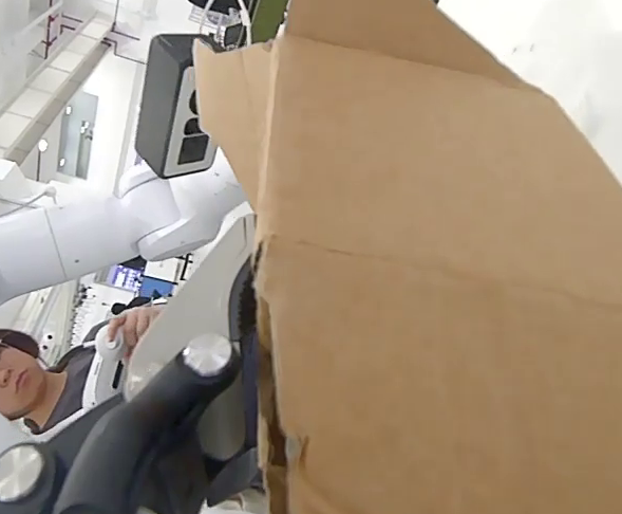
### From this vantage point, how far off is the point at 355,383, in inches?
Around 2.7 inches.

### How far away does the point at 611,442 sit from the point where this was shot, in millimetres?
Around 74 millimetres.

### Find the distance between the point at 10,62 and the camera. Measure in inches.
Around 231.6 inches.

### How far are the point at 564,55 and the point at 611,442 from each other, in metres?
Around 0.354 metres.

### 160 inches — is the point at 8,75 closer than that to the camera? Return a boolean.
False

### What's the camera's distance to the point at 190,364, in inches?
Around 3.2 inches.

